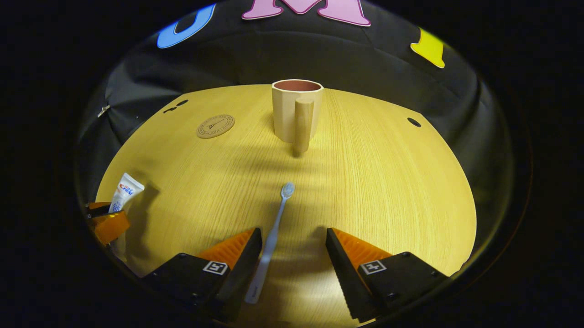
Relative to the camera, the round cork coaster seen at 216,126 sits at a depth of 0.275 m.
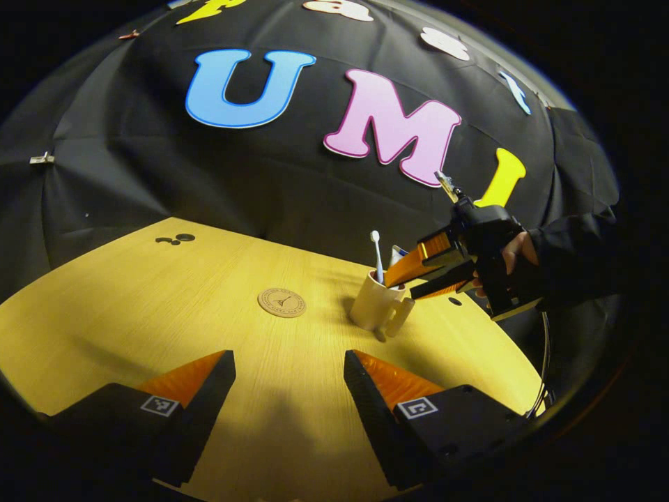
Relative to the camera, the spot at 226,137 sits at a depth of 0.446 m.
